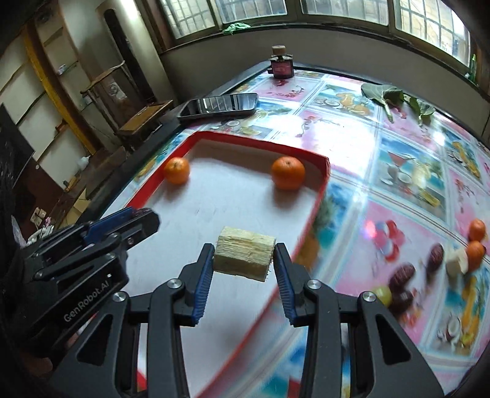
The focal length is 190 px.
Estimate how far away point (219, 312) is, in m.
0.149
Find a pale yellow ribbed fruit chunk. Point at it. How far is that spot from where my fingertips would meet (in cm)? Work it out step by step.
Where the fingertips would meet: pixel (244, 254), depth ≈ 12.9 cm
Pale yellow ribbed fruit chunk: pixel (243, 256), depth ≈ 10.5 cm
Forward = object depth - fingertip depth = 10.5 - 12.9 = -2.4 cm
Right of the fingertips ≈ 0.0 cm
Down from the fingertips ≈ -0.5 cm
Distance = sqrt(forward^2 + right^2 + down^2) = sqrt((-2.4)^2 + 0.0^2 + (-0.5)^2) = 2.5 cm
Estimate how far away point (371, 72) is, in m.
0.684
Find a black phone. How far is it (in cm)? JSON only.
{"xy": [219, 104], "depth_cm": 34.8}
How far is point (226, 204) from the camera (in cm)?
21.3
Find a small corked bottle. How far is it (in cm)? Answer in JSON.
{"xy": [281, 63], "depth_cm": 36.8}
